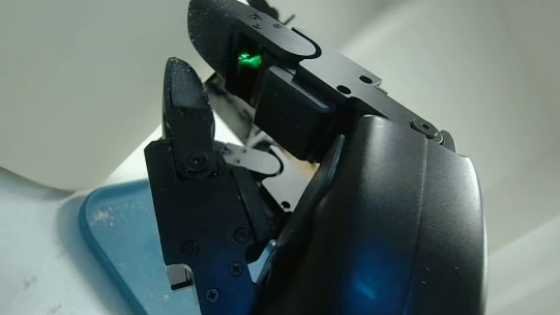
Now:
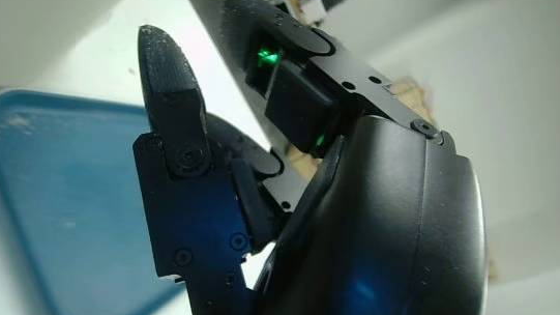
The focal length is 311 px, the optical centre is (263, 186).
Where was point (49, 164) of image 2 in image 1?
[135, 246]
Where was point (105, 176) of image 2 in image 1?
hidden
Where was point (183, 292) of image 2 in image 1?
hidden
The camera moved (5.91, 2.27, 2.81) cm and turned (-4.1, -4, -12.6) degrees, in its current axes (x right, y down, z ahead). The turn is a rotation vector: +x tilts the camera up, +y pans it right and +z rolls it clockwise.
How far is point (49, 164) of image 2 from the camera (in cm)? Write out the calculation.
In image 1: (135, 246)
Lens distortion: small
Without the rotation = (135, 246) rotated by (4.1, 4, 12.6) degrees = (153, 196)
Parallax in x = 153 - 49 = 104 px
Pixels from centre = 153 - 263 = -110 px
Depth = (focal length * move right - pixels from centre * move ahead) / parallax = (311 * 5.91 - (-110) * 2.81) / 104 = (1838.01 - (-309.1)) / 104 = 2147.11 / 104 = 20.6 cm
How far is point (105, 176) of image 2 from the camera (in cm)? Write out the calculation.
In image 1: hidden, so can't triangulate
Depth ~ 23.7 cm
